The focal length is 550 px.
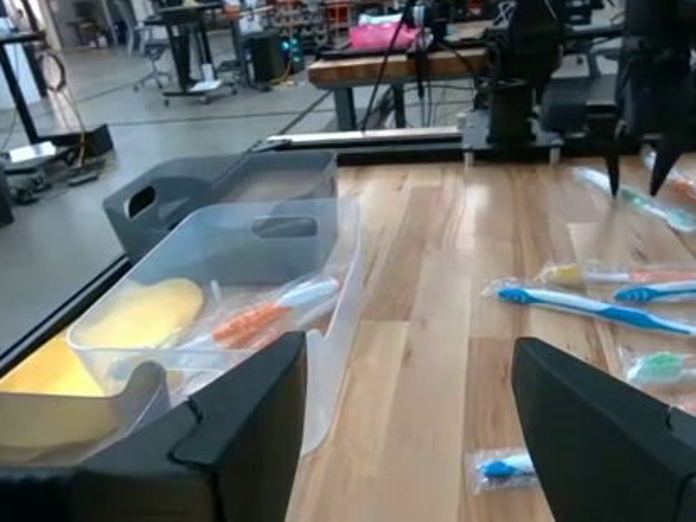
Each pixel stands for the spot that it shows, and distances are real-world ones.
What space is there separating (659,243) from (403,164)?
36.8 centimetres

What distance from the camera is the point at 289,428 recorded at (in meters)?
0.089

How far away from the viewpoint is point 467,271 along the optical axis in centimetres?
46.5

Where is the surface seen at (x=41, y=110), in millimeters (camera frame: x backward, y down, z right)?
(-4279, -1161, -2359)

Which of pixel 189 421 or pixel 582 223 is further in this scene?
pixel 582 223

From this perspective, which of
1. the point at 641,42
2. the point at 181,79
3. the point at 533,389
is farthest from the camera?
the point at 181,79

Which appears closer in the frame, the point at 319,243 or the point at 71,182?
the point at 319,243

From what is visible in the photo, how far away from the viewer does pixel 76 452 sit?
32.8 centimetres

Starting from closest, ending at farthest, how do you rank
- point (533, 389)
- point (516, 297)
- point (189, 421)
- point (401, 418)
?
point (189, 421) < point (533, 389) < point (401, 418) < point (516, 297)

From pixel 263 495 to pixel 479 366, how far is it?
0.295 metres

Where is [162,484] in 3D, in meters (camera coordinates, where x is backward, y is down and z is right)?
(-0.052, 0.021, -0.018)

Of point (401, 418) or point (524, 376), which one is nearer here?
point (524, 376)

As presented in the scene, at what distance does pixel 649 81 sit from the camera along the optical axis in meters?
0.453

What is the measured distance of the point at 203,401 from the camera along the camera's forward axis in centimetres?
7.6

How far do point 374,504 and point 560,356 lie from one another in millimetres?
206

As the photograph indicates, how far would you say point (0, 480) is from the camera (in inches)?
1.38

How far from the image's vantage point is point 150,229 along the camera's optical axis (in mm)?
522

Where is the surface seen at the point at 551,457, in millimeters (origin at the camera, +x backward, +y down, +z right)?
(-88, 32, 34)

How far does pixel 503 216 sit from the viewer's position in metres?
0.556

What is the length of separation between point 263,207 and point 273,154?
162mm

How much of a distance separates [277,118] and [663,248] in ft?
12.945

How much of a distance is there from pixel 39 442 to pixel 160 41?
17.434ft

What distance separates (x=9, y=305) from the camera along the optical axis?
8.003 feet
